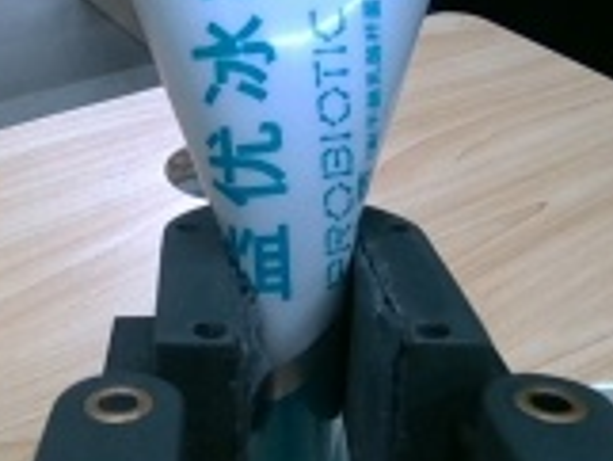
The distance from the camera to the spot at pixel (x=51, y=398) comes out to 26.7 centimeters.
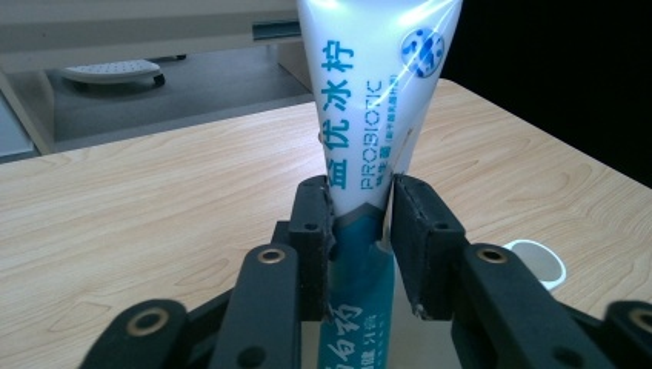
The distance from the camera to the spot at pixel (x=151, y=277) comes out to 22.0 centimeters.
